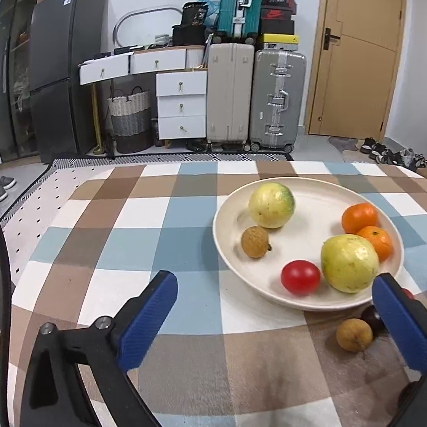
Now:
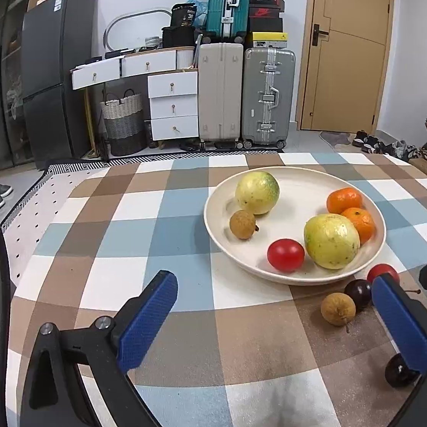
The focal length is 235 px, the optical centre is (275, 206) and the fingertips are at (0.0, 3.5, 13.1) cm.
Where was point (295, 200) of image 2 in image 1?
[309, 215]
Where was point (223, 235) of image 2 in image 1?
[232, 252]
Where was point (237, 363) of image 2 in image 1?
[246, 390]
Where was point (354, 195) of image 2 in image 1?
[371, 211]
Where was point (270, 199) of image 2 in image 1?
[285, 213]
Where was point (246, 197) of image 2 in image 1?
[261, 207]
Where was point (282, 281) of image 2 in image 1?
[297, 307]
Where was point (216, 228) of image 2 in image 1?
[225, 244]
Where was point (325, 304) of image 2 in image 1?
[341, 331]
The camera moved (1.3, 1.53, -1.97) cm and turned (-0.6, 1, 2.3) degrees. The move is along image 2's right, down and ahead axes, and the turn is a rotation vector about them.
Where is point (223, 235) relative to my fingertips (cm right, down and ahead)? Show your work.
Match in image 1: (232, 252)
Lens distortion: small
Without the rotation = (232, 252) rotated by (0.6, -1, -2.3) degrees = (230, 251)
Disparity in y = 251 - 235 = 16 px
Pixels from centre = 251 - 206 = 45 px
Depth = (focal length * move down - pixels from centre * move ahead) / disparity = (235 * 1.53 - 45 * (-1.97)) / 16 = (359.55 - (-88.65)) / 16 = 448.2 / 16 = 28.0 cm
Right of the camera ~ -6.4 cm
Down from the camera ~ 3.7 cm
Offset = (right, down, depth) - fingertips = (-6.4, 3.7, 28.0) - (0.0, 3.5, 13.1) = (-6.4, 0.2, 14.9) cm
Between the fingers? no
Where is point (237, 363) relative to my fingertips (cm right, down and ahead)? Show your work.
Match in image 1: (246, 390)
Lens distortion: too large to triangulate
Depth by eye ~ 16.5 cm
Right of the camera ~ -3.2 cm
Down from the camera ~ 13.3 cm
Offset = (right, down, depth) - fingertips = (-3.2, 13.3, 16.5) - (0.0, 3.5, 13.1) = (-3.2, 9.8, 3.4) cm
Between the fingers? no
